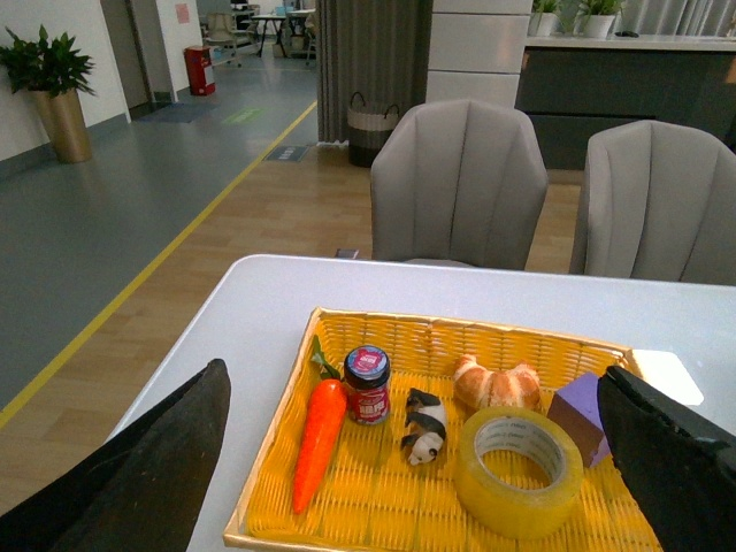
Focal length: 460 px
> Camera view: the tape at [511, 513] left or right of the gripper?
From what I can see, right.
> Is the tape at [511, 513] still farther away than 8 centimeters along the line the tool tip is pointing? Return a boolean.
True
